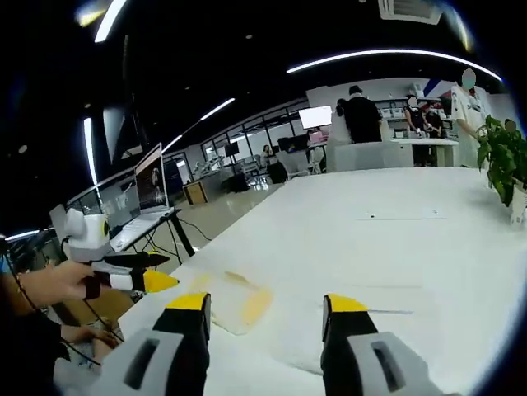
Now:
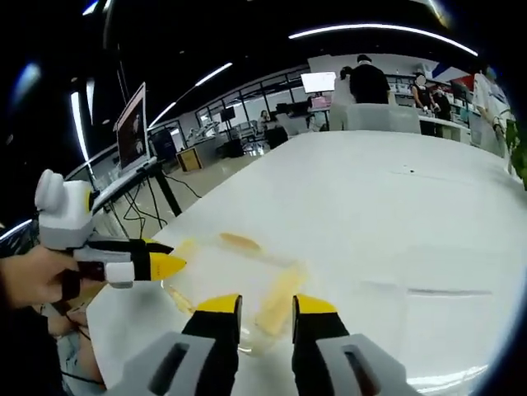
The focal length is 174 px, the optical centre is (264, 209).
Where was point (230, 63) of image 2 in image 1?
[233, 99]
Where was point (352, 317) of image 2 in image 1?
[294, 320]
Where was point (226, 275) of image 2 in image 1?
[227, 296]
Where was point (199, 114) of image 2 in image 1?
[205, 146]
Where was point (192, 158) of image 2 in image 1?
[198, 192]
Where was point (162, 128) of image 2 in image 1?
[169, 159]
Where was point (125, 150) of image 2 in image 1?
[143, 195]
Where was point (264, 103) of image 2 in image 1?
[266, 137]
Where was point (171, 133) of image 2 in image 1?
[177, 164]
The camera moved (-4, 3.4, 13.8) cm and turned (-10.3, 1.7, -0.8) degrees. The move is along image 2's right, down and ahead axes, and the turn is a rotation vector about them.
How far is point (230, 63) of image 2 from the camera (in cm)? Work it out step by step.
Same point in image 1: (233, 99)
Lens distortion: too large to triangulate
Depth by eye ≈ 289.0 cm
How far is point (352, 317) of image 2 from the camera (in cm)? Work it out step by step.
Same point in image 1: (294, 320)
Lens distortion: too large to triangulate
Depth by eye ≈ 11.5 cm
